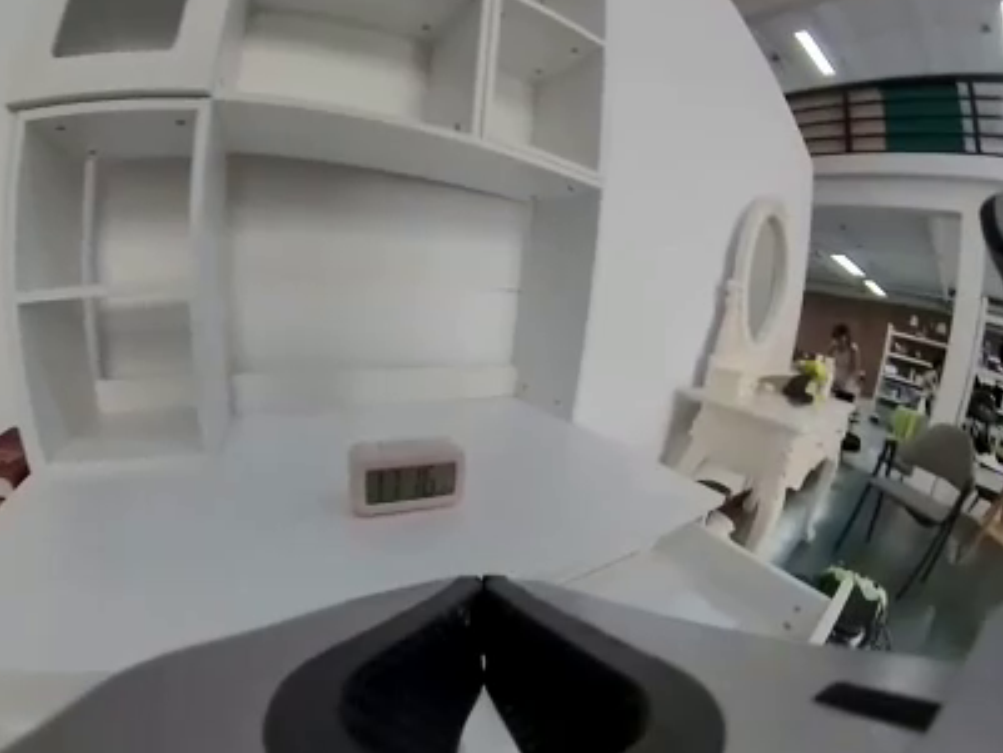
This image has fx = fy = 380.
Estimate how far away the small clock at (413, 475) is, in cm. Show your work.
Actual span ≈ 12.9 cm
Edges: (352, 480), (461, 472)
Span in the image = √((461 − 352)² + (480 − 472)²) = 109 px
Distance from the camera = focal length × actual span / span in the image = 380 × 12.9 / 109 = 45.0 cm
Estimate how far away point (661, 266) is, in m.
1.130
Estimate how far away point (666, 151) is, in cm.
100.6
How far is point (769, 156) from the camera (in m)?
1.295
